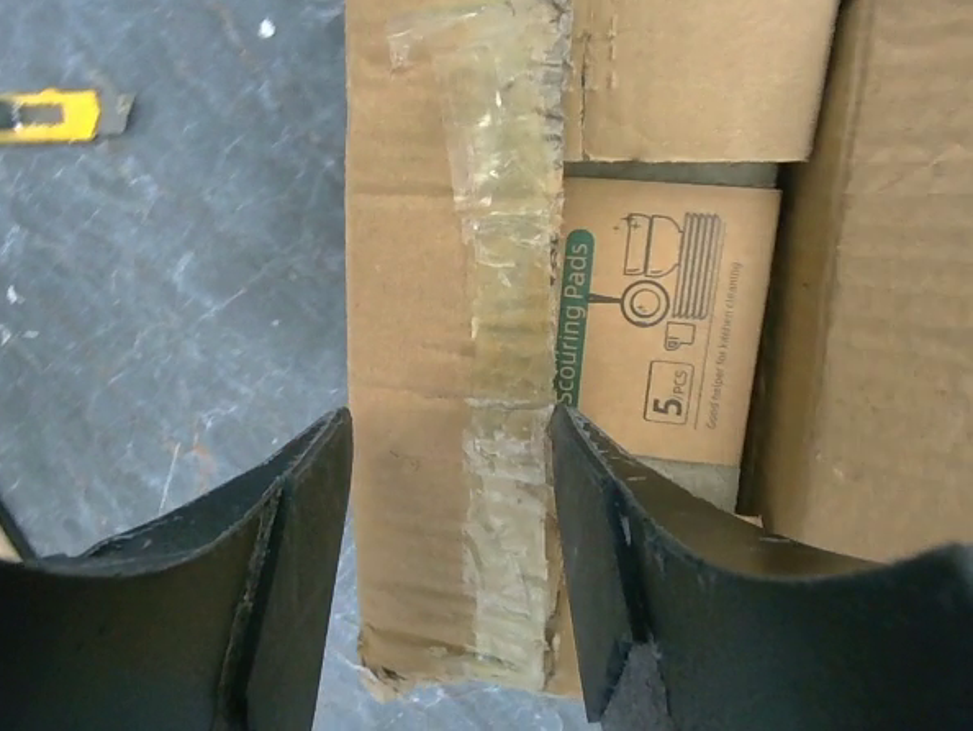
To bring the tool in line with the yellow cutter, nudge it left.
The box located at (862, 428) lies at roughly 15.1cm from the camera.
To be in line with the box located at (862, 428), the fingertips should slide 9.7cm right.
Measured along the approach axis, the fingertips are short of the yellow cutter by 20.2cm.
